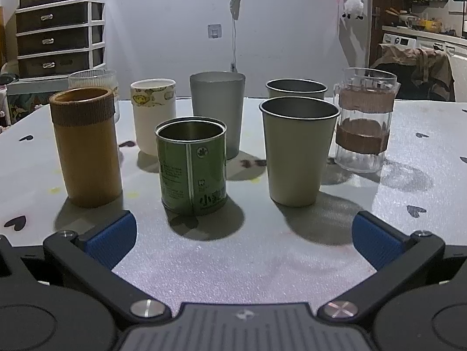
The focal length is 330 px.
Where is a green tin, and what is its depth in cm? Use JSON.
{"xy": [191, 168], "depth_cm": 31.2}
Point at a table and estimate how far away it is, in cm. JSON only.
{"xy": [441, 133], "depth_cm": 56.4}
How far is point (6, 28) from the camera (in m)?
1.193
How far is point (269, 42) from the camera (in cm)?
132.1
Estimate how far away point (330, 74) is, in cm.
137.1
